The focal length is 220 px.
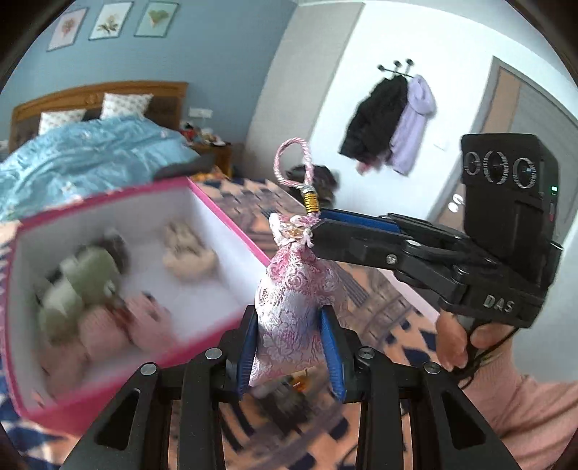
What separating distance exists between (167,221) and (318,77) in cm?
189.1

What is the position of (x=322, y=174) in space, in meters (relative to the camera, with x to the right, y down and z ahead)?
(0.235, -0.593, 1.544)

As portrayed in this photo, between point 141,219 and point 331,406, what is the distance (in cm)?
36.8

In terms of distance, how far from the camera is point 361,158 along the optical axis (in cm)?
136.9

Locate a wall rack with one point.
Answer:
(395, 71)

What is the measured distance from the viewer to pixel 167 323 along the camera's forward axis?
0.664ft

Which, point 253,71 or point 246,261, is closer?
point 246,261

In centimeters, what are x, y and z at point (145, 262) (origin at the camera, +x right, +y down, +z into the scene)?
(-21.4, 1.1, 28.0)

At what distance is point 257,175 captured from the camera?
7.437 ft

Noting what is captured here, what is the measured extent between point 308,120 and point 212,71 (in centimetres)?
105.9

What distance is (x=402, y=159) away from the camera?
117.1cm

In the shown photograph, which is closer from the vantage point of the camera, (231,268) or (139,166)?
(231,268)

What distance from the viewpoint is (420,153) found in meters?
1.141

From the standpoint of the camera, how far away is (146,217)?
28.2 cm

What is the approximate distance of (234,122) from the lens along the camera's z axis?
6.574ft

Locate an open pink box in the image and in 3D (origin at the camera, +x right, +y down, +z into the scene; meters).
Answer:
[202, 206], at (-0.121, -0.068, 0.286)

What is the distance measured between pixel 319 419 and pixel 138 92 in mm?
2152

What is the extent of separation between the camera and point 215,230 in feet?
0.912
